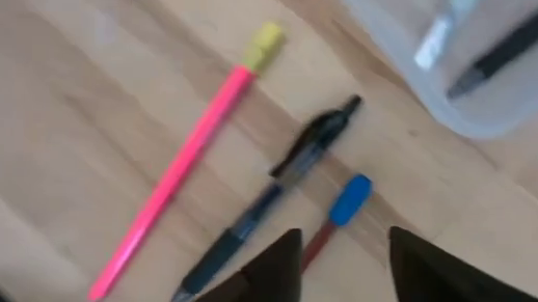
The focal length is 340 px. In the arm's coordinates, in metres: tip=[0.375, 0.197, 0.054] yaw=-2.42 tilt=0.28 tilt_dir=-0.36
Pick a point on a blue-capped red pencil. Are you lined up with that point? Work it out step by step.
Blue-capped red pencil: at (338, 207)
Where the gripper would land: (349, 210)
Gap right in the picture ≈ -0.006 m
Gap up in the picture ≈ 0.001 m
Picture right, in the arm's axes = (cos(yaw), sin(yaw)) = (cos(-2.42), sin(-2.42)) = (-0.751, -0.661)
Picture up, in the arm's axes = (-sin(yaw), cos(yaw)) = (0.661, -0.751)
Move = gap right · picture right + gap up · picture up = -0.006 · (-0.751, -0.661) + 0.001 · (0.661, -0.751) = (0.005, 0.003) m
Goal = tip + move = (0.375, 0.197) + (0.005, 0.003) = (0.380, 0.200) m
Distance to move = √(0.005² + 0.003²) = 0.006 m
Lined up (within 0.02 m)? 0.006 < 0.02, so yes
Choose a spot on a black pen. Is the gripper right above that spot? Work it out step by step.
Black pen: at (265, 197)
Where the gripper would land: (349, 210)
Gap right in the picture ≈ -0.041 m
Gap up in the picture ≈ 0.005 m
Picture right, in the arm's axes = (cos(yaw), sin(yaw)) = (cos(-2.42), sin(-2.42)) = (-0.751, -0.661)
Picture up, in the arm's axes = (-sin(yaw), cos(yaw)) = (0.661, -0.751)
Move = gap right · picture right + gap up · picture up = -0.041 · (-0.751, -0.661) + 0.005 · (0.661, -0.751) = (0.034, 0.023) m
Goal = tip + move = (0.375, 0.197) + (0.034, 0.023) = (0.409, 0.220) m
Distance to move = √(0.034² + 0.023²) = 0.041 m
Lined up (within 0.02 m)? 0.041 ≥ 0.02, so no
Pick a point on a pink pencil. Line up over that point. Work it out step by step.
Pink pencil: at (182, 162)
Where the gripper would land: (349, 210)
Gap right in the picture ≈ -0.084 m
Gap up in the picture ≈ 0.022 m
Picture right, in the arm's axes = (cos(yaw), sin(yaw)) = (cos(-2.42), sin(-2.42)) = (-0.751, -0.661)
Picture up, in the arm's axes = (-sin(yaw), cos(yaw)) = (0.661, -0.751)
Move = gap right · picture right + gap up · picture up = -0.084 · (-0.751, -0.661) + 0.022 · (0.661, -0.751) = (0.078, 0.039) m
Goal = tip + move = (0.375, 0.197) + (0.078, 0.039) = (0.453, 0.236) m
Distance to move = √(0.078² + 0.039²) = 0.087 m
Lined up to begin with (within 0.02 m)? 0.087 ≥ 0.02, so no
